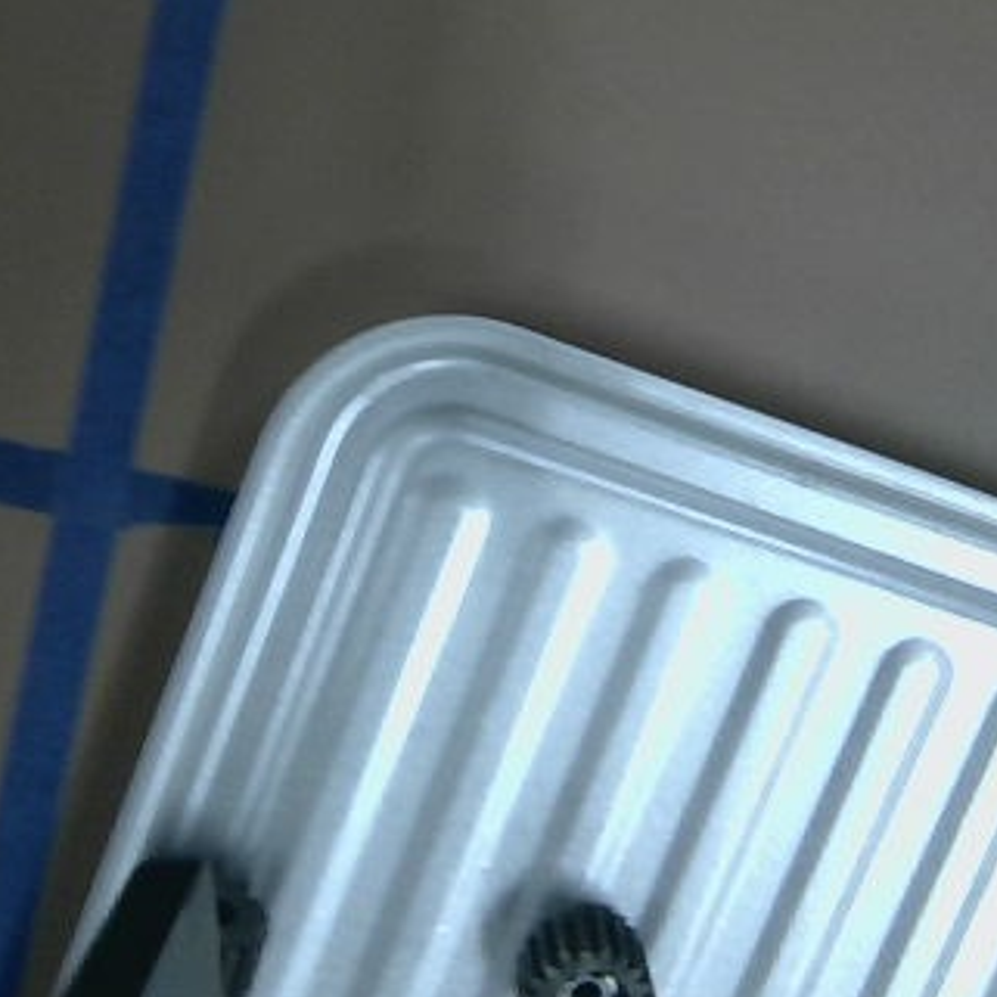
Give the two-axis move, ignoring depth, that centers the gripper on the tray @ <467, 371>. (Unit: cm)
left: 2.2, up: 5.0

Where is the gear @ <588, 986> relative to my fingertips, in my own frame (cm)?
left: 0.4, down: 4.8, forward: 6.2

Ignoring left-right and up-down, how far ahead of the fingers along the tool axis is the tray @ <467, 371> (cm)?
6.2

